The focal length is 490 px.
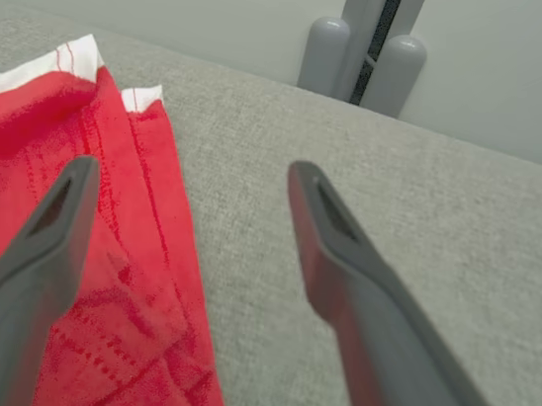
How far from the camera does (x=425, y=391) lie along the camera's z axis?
7.1 cm

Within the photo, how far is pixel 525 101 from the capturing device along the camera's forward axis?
0.473 m

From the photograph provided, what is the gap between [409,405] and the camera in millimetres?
70

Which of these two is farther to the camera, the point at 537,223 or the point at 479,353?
the point at 537,223

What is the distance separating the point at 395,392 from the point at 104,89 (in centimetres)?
17.5

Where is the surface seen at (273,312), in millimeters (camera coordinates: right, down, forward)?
(0, 34, 159)

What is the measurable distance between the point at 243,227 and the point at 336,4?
343mm

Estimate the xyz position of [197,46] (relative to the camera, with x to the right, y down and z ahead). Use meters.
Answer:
(-0.082, -0.176, 0.525)

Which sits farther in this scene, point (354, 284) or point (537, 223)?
point (537, 223)

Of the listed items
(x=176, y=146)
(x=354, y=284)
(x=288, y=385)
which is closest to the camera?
(x=354, y=284)

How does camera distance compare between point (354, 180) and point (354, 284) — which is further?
point (354, 180)

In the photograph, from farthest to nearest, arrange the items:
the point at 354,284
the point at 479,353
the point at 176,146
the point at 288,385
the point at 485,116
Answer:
the point at 485,116 → the point at 176,146 → the point at 479,353 → the point at 288,385 → the point at 354,284

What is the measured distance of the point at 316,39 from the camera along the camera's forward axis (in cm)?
47.4

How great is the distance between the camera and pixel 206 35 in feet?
1.682

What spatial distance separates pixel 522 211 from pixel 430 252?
55 mm

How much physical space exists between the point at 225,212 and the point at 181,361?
0.190 feet

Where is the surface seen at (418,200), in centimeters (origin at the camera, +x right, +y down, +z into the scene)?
(5.9, -0.2, 20.9)

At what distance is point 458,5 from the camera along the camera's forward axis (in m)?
0.423

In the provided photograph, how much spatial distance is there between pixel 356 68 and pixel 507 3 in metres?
0.138

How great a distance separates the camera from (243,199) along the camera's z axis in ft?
0.617

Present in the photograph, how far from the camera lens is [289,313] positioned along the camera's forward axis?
0.523ft

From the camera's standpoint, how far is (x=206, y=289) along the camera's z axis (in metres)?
0.159
